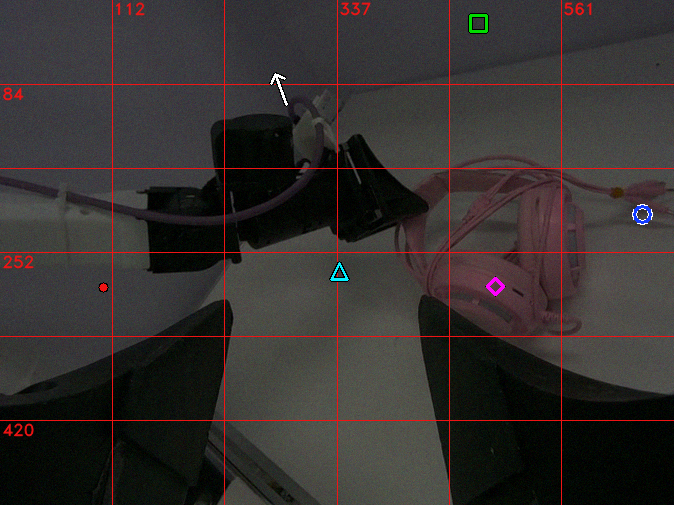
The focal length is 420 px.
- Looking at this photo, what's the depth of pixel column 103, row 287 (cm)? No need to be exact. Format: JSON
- {"value_cm": 72}
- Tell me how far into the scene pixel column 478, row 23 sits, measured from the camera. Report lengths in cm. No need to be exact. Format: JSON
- {"value_cm": 65}
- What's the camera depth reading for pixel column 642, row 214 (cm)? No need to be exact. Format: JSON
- {"value_cm": 40}
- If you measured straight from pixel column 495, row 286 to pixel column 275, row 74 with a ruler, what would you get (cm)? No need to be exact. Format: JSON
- {"value_cm": 74}
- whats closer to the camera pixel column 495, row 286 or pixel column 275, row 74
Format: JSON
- {"value": "pixel column 495, row 286"}
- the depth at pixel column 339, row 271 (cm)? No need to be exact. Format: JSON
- {"value_cm": 61}
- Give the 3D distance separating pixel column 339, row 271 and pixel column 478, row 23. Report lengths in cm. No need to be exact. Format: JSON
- {"value_cm": 45}
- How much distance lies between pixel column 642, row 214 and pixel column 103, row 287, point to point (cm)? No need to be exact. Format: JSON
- {"value_cm": 78}
